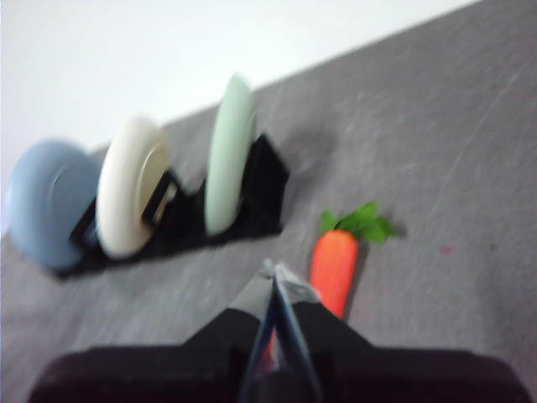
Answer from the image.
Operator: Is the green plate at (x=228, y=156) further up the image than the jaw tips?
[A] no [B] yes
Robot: [B] yes
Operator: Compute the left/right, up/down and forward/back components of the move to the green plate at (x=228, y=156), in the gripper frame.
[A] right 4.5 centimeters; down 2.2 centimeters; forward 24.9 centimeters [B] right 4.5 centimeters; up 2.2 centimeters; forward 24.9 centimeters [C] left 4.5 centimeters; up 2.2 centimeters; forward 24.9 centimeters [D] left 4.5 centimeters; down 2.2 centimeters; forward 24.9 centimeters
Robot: [D] left 4.5 centimeters; down 2.2 centimeters; forward 24.9 centimeters
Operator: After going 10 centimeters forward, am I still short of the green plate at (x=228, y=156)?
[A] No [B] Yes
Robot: [B] Yes
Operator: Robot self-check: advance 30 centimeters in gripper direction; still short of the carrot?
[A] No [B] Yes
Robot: [A] No
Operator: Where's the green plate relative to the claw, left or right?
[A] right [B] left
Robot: [B] left
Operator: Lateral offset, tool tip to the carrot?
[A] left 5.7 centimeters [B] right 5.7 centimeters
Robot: [B] right 5.7 centimeters
